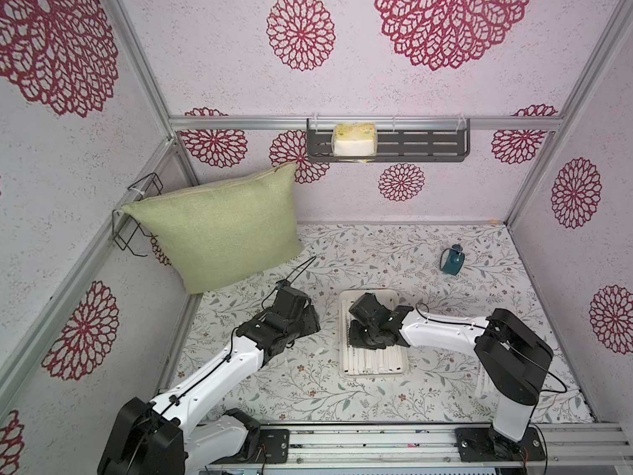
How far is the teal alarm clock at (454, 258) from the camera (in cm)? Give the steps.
Edge pixels: (450, 273), (459, 244)
Actual size: about 10.3 cm
Apparent size = sqrt((459 - 450)^2 + (273 - 244)^2) = 30 px
Focal length: about 310 px
Depth = focal length * actual size / apparent size = 310 * 10.3 / 30 = 106.4 cm
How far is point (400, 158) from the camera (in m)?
0.949
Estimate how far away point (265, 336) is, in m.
0.584
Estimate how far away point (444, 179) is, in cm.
114.7
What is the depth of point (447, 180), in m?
1.148
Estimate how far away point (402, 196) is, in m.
1.210
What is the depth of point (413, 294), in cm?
103.7
